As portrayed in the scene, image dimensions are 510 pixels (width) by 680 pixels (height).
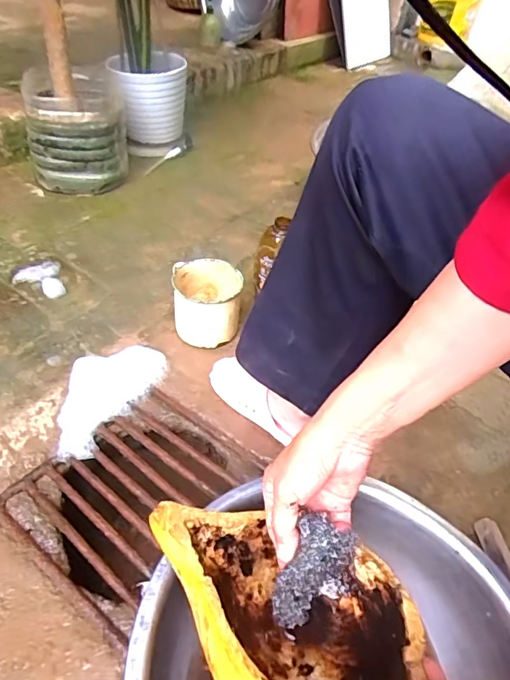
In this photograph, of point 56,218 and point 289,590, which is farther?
point 56,218

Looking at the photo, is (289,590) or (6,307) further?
(6,307)

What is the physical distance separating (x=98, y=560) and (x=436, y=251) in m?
0.487

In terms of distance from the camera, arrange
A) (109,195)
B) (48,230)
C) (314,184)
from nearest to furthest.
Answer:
(314,184) < (48,230) < (109,195)

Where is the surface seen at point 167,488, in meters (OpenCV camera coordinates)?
(-0.114, 0.194, 0.618)

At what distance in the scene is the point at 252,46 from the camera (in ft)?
5.734

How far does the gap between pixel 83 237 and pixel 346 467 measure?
0.791 metres

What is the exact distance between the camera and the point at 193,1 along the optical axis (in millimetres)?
2172

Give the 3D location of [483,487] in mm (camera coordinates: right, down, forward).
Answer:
(310, 200, 652)

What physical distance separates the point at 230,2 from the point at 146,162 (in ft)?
3.302

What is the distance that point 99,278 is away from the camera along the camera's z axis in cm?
89.2

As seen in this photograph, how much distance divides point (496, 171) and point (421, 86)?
0.087 meters

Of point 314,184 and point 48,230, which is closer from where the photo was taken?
point 314,184

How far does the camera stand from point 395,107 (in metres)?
0.353

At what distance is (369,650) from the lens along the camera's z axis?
427 mm

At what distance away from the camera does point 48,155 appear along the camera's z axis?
3.355 ft

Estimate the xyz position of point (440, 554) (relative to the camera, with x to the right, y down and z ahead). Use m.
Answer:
(0.190, 0.220, 0.492)

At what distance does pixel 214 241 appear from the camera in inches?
40.06

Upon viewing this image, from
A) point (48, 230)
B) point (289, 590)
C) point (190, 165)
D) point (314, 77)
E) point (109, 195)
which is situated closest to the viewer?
point (289, 590)

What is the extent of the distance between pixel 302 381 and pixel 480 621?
0.953 ft

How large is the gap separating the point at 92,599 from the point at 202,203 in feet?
2.825

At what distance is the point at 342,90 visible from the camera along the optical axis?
6.193ft

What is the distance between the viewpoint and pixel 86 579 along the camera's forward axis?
1.767ft
